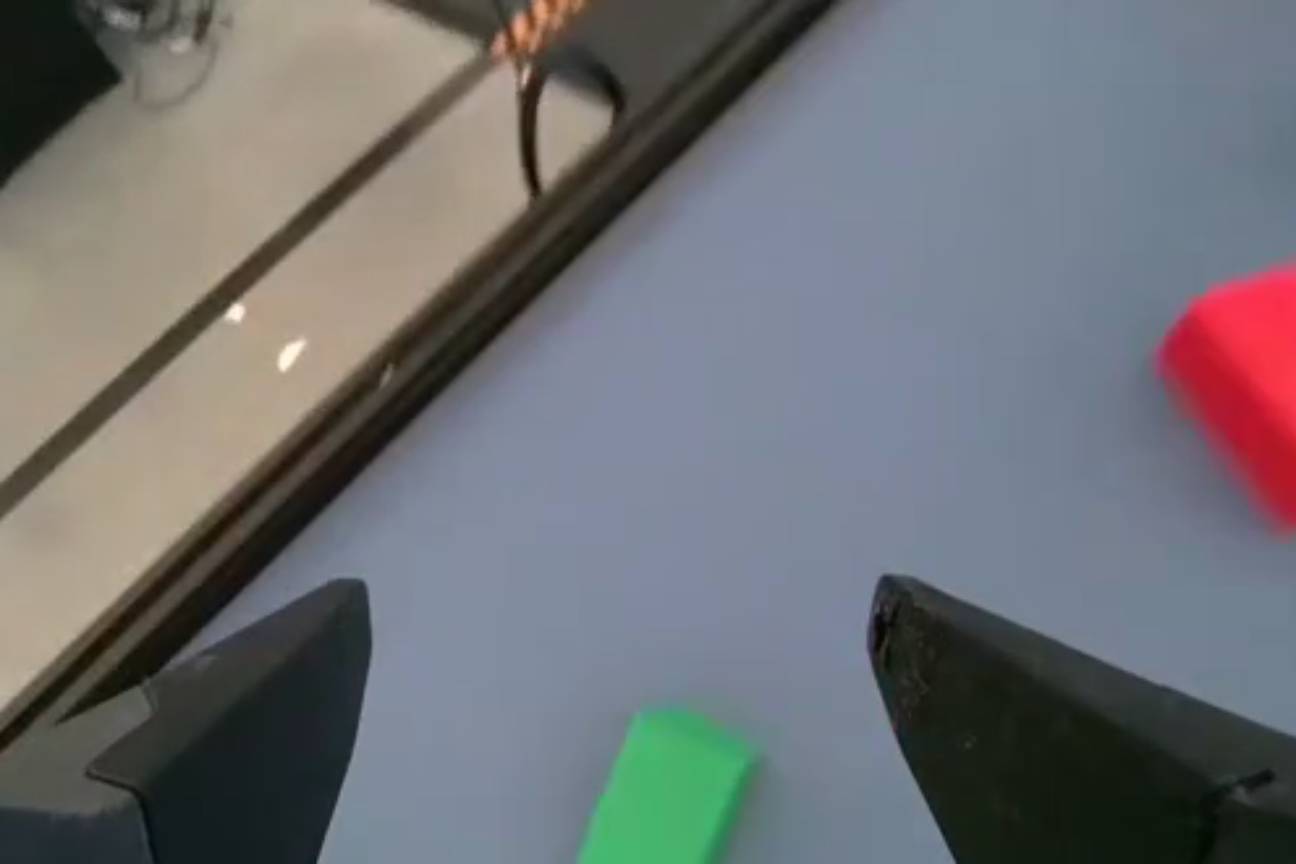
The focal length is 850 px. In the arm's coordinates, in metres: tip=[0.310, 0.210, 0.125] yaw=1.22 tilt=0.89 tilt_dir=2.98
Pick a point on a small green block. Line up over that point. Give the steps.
Small green block: at (655, 823)
Going straight down, the gripper lands at: (695, 789)
Offset right in the picture ≈ -0.011 m
Offset up in the picture ≈ -0.008 m
Picture right, in the arm's axes = (cos(yaw), sin(yaw)) = (cos(1.22), sin(1.22)) = (0.344, 0.939)
Picture up, in the arm's axes = (-sin(yaw), cos(yaw)) = (-0.939, 0.344)
Move = offset right · picture right + offset up · picture up = -0.011 · (0.344, 0.939) + (-0.008) · (-0.939, 0.344) = (0.004, -0.013) m
Target = tip + move = (0.310, 0.210) + (0.004, -0.013) = (0.314, 0.197) m
Distance to move = √(0.004² + (-0.013)²) = 0.014 m
Lined up before moving (within 0.02 m)? 0.014 < 0.02, so yes
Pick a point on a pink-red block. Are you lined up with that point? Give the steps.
Pink-red block: at (1284, 391)
Going straight down, the gripper lands at: (695, 789)
Offset right in the picture ≈ 0.154 m
Offset up in the picture ≈ 0.085 m
Picture right, in the arm's axes = (cos(yaw), sin(yaw)) = (cos(1.22), sin(1.22)) = (0.344, 0.939)
Picture up, in the arm's axes = (-sin(yaw), cos(yaw)) = (-0.939, 0.344)
Move = offset right · picture right + offset up · picture up = 0.154 · (0.344, 0.939) + 0.085 · (-0.939, 0.344) = (-0.027, 0.174) m
Target = tip + move = (0.310, 0.210) + (-0.027, 0.174) = (0.283, 0.384) m
Distance to move = √((-0.027)² + 0.174²) = 0.176 m
Lined up (within 0.02 m)? 0.176 ≥ 0.02, so no
